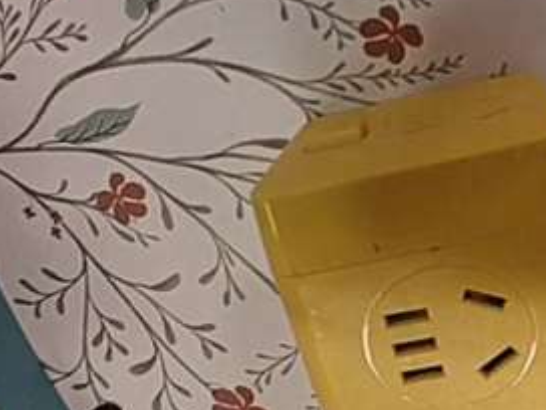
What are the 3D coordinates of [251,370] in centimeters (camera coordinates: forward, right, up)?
(20.5, -0.7, -5.0)

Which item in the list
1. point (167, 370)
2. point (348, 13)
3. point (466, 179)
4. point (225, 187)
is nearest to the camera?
point (466, 179)

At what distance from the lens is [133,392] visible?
22.0 centimetres

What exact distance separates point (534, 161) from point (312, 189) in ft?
0.124

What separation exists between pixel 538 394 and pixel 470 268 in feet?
0.101

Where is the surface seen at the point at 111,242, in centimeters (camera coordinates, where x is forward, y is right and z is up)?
(20.1, -4.8, -1.2)

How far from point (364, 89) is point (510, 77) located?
3.8 cm

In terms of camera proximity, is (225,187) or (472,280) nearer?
(472,280)

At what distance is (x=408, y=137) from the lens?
12.7cm

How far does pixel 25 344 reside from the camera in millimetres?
222

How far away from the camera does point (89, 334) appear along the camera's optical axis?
21.5cm

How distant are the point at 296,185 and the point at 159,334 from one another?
0.105m

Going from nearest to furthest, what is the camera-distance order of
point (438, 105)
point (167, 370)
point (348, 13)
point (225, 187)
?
point (438, 105) < point (348, 13) < point (225, 187) < point (167, 370)

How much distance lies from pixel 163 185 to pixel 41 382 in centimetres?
8.9

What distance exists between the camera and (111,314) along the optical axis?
0.210 m

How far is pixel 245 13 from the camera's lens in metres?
0.168

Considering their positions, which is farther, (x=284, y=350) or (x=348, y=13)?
(x=284, y=350)

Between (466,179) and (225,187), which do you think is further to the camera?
(225,187)

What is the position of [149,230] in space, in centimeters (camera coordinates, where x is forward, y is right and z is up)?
(19.6, -3.5, -0.8)

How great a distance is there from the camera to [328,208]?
0.117 metres

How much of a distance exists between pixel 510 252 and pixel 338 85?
0.072 m

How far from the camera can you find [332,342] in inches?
4.96

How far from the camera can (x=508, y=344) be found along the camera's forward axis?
118 mm
